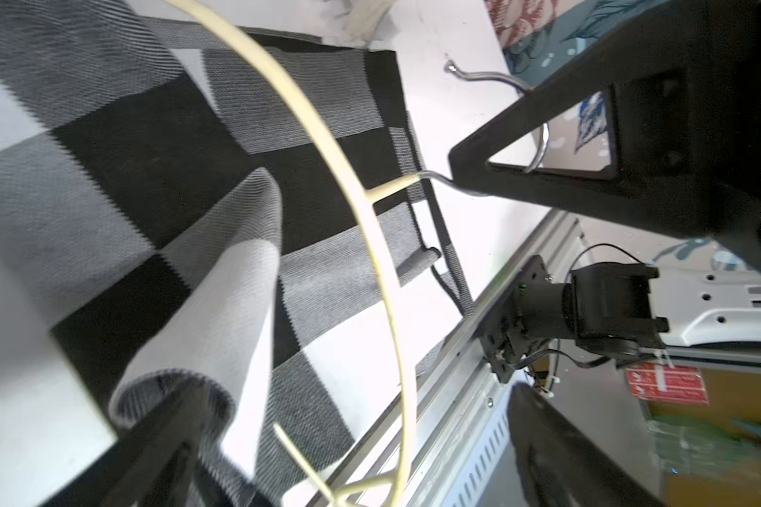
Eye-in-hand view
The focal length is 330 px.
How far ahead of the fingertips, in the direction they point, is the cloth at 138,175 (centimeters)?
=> ~10.7 centimeters
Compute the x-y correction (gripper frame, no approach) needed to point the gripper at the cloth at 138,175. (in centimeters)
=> Left by 12.1 centimeters and up by 2.2 centimeters
